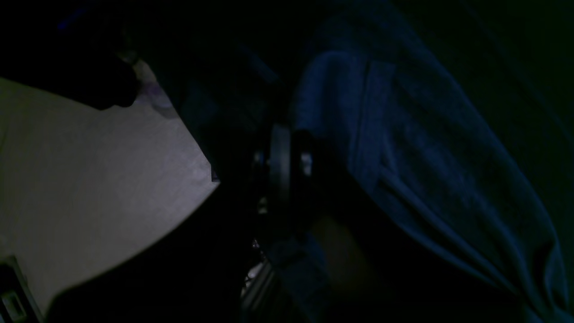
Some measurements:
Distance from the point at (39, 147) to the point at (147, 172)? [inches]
23.6 in.

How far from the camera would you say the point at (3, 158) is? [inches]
47.0 in.

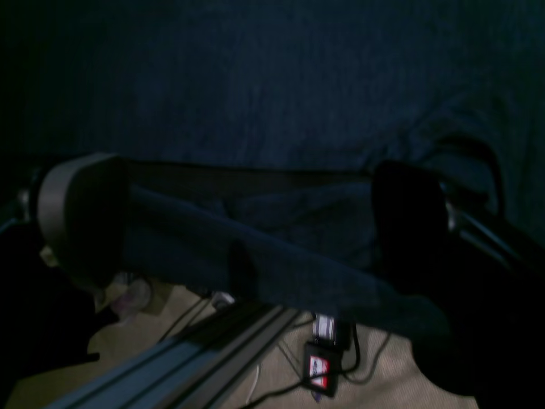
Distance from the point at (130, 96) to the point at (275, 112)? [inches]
5.8 in.

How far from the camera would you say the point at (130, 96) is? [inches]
11.0 in.

